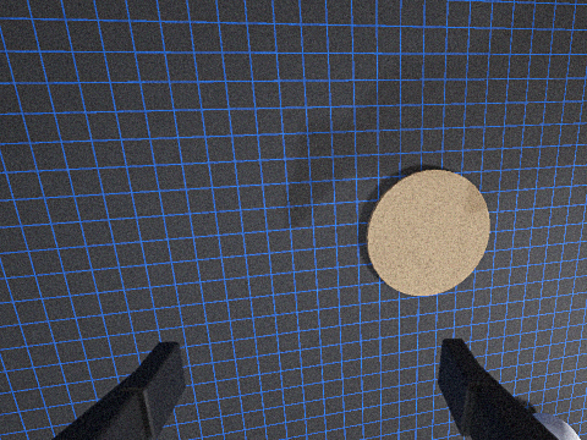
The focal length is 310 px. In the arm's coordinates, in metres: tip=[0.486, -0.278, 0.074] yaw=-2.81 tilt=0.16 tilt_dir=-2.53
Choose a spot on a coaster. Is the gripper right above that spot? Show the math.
Coaster: pixel (427, 232)
Where the gripper would land: (297, 264)
Gap right in the picture ~ 0.084 m
Gap up in the picture ~ 0.018 m
Picture right, in the arm's axes = (cos(yaw), sin(yaw)) = (cos(-2.81), sin(-2.81)) = (-0.946, -0.326)
Picture up, in the arm's axes = (-sin(yaw), cos(yaw)) = (0.326, -0.946)
Move = gap right * picture right + gap up * picture up = 0.084 * (-0.946, -0.326) + 0.018 * (0.326, -0.946) = (-0.074, -0.044) m
Goal = tip + move = (0.486, -0.278) + (-0.074, -0.044) = (0.412, -0.322) m
Distance to move = sqrt((-0.074)**2 + (-0.044)**2) = 0.086 m
Lined up (within 0.02 m)? 0.086 >= 0.02, so no
